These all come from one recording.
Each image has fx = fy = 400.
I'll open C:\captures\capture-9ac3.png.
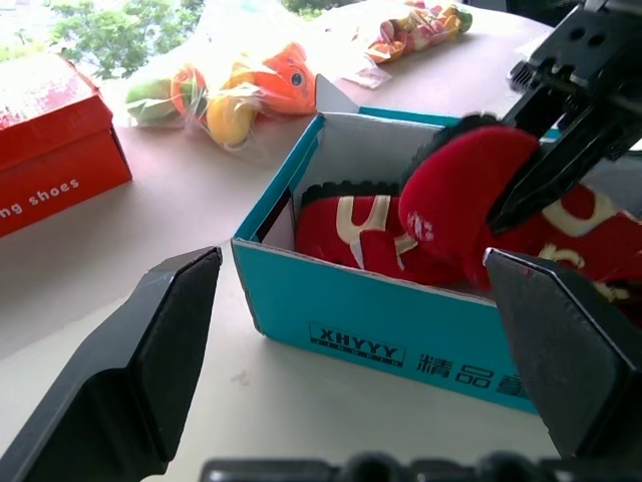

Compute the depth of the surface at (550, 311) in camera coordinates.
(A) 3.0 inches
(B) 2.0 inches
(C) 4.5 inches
(A)
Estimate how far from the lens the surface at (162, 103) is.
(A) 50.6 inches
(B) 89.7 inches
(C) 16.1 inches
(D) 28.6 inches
(C)
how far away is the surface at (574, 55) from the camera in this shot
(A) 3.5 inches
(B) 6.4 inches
(B)
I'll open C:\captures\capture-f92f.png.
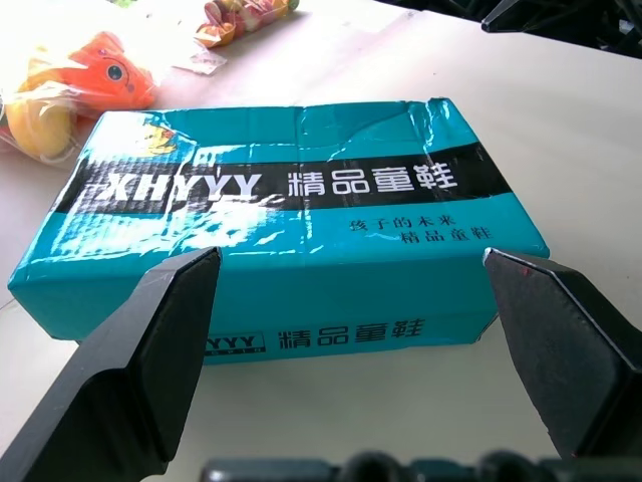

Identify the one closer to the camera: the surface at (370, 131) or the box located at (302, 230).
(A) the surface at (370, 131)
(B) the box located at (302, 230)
(B)
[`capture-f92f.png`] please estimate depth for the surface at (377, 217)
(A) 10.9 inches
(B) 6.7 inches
(B)
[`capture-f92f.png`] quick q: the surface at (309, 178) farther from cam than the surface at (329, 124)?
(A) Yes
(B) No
(B)
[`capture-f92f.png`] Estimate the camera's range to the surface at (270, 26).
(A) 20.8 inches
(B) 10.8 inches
(A)
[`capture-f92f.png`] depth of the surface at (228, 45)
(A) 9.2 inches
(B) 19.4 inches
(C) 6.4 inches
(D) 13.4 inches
(B)
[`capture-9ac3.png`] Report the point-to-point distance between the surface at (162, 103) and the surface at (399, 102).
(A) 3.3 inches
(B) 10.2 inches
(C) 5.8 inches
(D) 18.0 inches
(B)
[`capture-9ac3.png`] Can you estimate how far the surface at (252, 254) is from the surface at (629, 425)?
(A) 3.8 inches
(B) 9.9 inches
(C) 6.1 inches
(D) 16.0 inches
(C)
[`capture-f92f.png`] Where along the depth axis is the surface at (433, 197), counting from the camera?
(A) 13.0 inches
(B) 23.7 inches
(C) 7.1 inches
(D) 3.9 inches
(C)
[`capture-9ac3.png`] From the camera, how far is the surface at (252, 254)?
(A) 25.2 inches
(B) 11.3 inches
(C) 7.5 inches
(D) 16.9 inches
(C)
